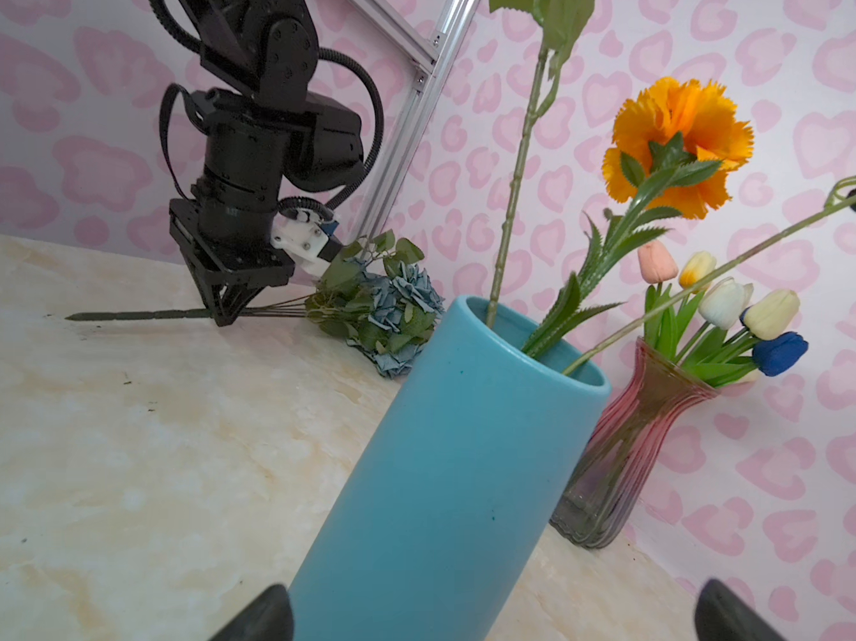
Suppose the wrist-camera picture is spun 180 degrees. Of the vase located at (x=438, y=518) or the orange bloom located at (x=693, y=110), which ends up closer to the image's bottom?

the orange bloom

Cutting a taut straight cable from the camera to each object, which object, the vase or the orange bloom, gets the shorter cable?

the vase

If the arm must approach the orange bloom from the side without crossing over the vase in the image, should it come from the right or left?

right

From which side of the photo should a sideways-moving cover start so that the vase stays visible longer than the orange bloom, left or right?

right

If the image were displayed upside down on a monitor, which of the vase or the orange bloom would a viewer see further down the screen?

the orange bloom

